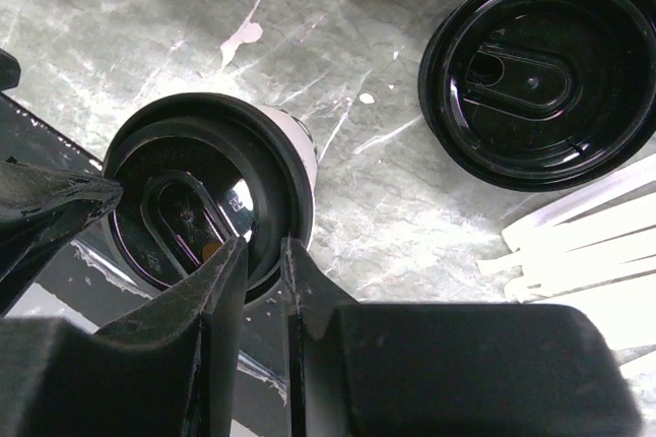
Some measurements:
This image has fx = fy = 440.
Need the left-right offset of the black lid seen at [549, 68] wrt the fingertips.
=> right by 4.7 in
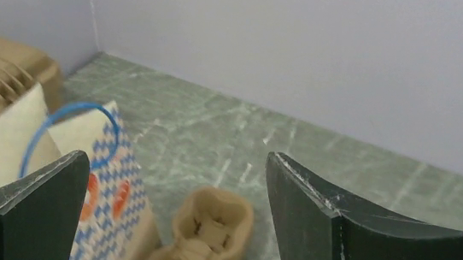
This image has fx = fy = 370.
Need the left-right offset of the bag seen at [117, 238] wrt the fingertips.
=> left by 3.1 in
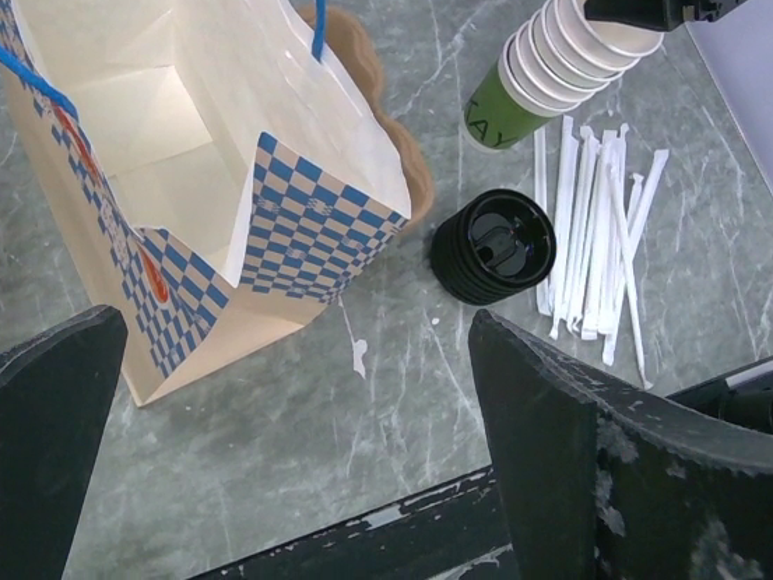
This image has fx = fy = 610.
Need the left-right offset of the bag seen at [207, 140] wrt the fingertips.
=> left by 3.9 in
